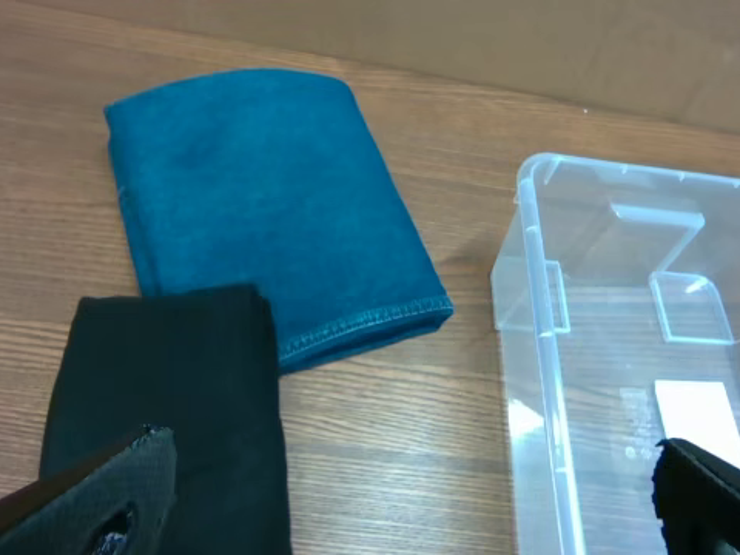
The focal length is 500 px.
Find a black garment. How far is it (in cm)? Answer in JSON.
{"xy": [168, 364], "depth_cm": 32.3}
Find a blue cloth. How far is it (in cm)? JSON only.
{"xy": [261, 202], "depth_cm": 41.9}
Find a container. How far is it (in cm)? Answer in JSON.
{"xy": [696, 329], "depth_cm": 49.1}
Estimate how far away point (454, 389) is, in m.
0.42
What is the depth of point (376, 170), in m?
0.47
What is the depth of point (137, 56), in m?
0.55
